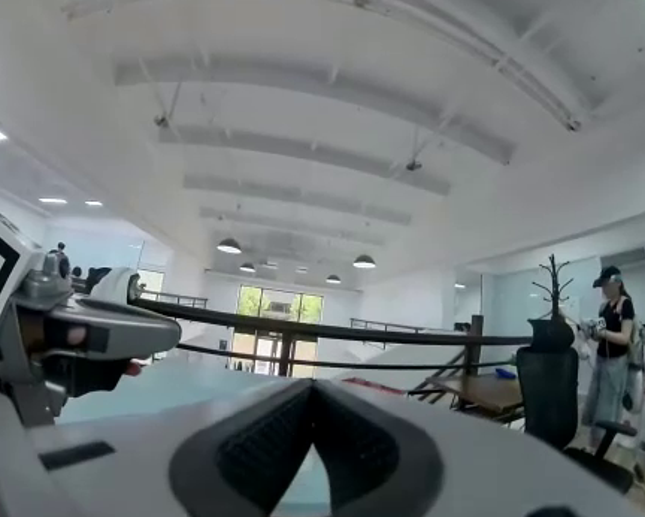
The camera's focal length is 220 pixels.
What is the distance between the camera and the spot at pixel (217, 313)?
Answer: approximately 121.9 centimetres
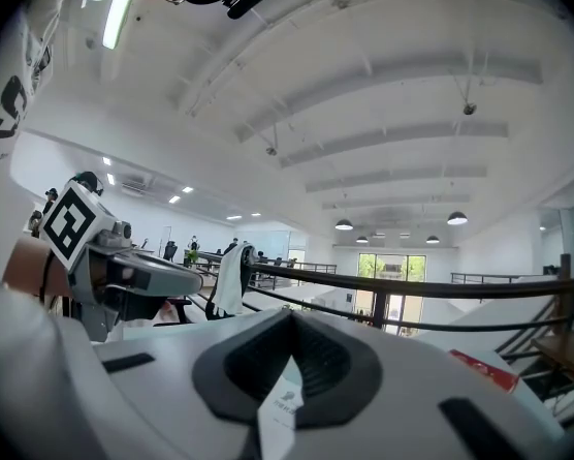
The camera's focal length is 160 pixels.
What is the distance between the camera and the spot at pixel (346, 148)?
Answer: approximately 316.1 centimetres
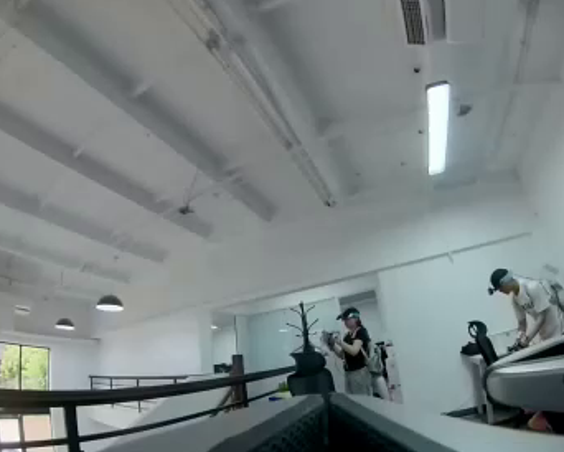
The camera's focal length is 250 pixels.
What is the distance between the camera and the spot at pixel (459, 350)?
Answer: approximately 246.7 centimetres
